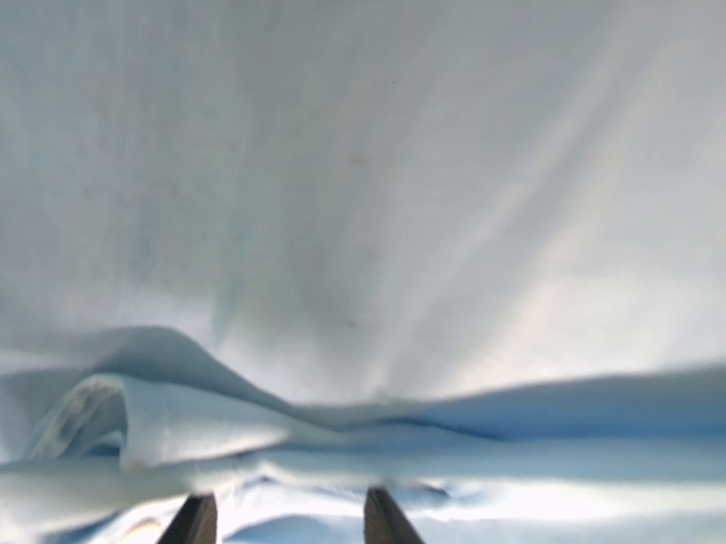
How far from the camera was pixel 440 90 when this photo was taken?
0.059m

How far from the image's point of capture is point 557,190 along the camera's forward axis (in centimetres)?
7.0

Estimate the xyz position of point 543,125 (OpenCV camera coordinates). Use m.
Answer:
(0.026, -0.021, 0.064)

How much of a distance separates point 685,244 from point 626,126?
0.025 m

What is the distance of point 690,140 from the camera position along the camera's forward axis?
0.227 feet

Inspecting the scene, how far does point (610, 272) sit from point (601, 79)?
0.105 ft

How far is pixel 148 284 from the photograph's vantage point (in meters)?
0.066

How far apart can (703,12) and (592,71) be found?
0.013 meters

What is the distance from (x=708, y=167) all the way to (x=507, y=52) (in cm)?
3.9

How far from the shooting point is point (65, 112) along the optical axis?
0.046m

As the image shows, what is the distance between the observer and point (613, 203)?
0.072 m

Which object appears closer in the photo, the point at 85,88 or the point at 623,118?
the point at 85,88

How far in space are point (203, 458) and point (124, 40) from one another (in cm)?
8.0

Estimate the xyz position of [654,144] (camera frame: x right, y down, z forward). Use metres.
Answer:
(0.043, -0.018, 0.068)

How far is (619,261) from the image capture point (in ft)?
0.253

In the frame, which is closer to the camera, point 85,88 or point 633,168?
point 85,88

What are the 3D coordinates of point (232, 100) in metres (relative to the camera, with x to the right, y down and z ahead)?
(-0.019, -0.023, 0.052)

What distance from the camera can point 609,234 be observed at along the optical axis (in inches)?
2.93

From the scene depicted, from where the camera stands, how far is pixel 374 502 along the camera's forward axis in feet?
0.286

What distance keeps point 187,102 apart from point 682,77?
0.070 metres
